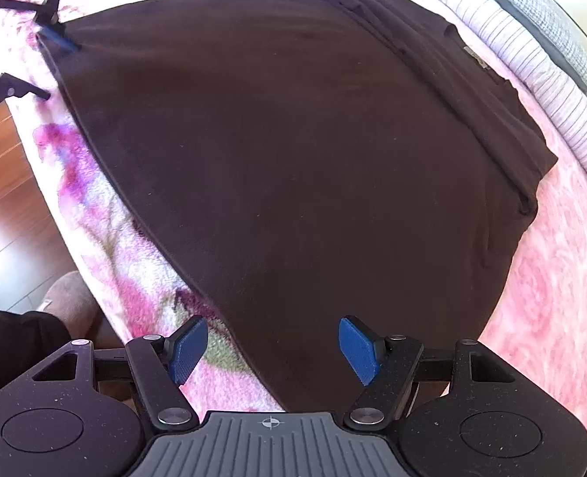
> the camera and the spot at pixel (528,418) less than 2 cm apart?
No.
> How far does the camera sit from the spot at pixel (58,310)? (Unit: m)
About 0.566 m.
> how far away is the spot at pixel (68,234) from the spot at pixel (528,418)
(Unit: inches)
About 9.6 in.
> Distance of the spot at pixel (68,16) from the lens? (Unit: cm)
About 25.0 cm.
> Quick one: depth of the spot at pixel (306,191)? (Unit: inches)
About 9.6 in.
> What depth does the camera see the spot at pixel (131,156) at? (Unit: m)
About 0.209 m.
